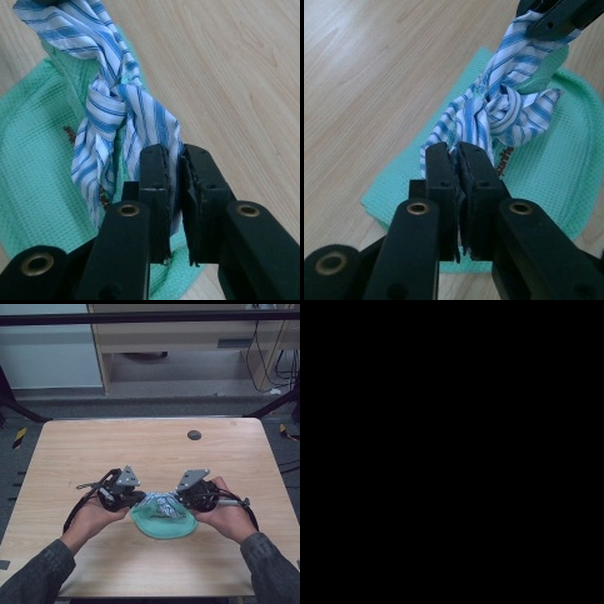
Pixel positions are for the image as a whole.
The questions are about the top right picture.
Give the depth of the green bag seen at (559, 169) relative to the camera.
About 20.2 cm.
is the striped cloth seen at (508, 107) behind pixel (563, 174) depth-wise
nope
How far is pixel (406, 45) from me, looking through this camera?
It's 25.4 cm away.
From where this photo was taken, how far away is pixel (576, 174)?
It's roughly 20.1 cm from the lens.
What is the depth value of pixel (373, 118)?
It's about 22.0 cm away.
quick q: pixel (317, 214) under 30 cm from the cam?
yep
